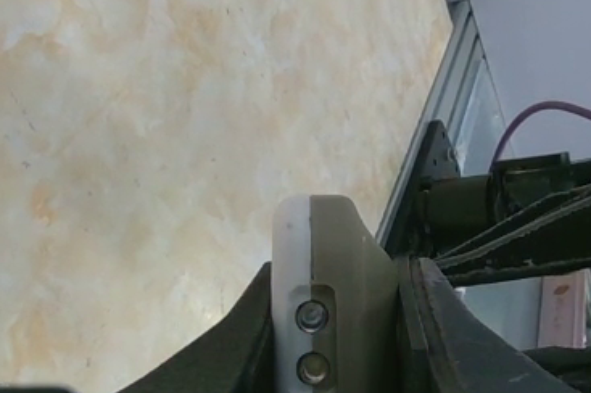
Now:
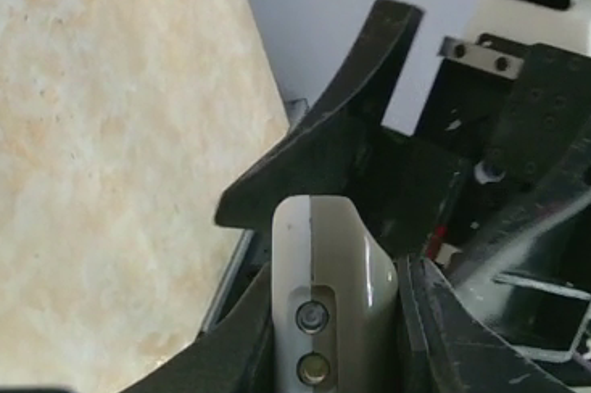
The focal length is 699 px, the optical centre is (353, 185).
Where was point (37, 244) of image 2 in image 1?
[214, 147]
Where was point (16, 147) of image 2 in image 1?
[189, 41]
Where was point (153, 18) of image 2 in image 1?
out of view
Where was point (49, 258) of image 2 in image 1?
[225, 163]
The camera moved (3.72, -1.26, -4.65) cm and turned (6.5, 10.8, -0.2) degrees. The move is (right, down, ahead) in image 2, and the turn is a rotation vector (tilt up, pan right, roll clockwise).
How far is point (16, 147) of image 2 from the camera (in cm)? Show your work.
Match in image 1: (189, 41)
Lens distortion: small
Without the rotation = (189, 41) rotated by (-6.5, -10.8, 0.2) degrees = (46, 115)
Parallax in y = 115 − 147 = -32 px
Pixels from centre = 115 − 185 = -70 px
Depth = (focal length × move down − pixels from centre × move ahead) ÷ parallax = (699 × (-1.26) − (-70) × (-4.65)) ÷ (-32) = (-880.74 − 325.5) ÷ (-32) = -1206.24 ÷ (-32) = 37.7 cm
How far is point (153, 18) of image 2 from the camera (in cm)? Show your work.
Match in image 1: out of view, so can't triangulate
Depth ≈ 53.0 cm
